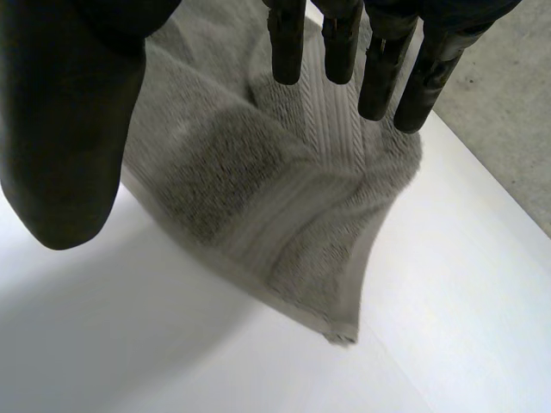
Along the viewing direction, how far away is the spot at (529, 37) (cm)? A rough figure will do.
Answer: 53 centimeters.
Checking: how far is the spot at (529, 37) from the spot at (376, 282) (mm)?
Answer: 543 millimeters.
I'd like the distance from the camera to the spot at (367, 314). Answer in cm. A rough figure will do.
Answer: 23 centimeters.
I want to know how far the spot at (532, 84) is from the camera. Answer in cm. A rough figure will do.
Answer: 55 centimeters.
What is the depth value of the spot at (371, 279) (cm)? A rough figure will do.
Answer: 25 centimeters.
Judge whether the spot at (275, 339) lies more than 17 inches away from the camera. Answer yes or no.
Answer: No.
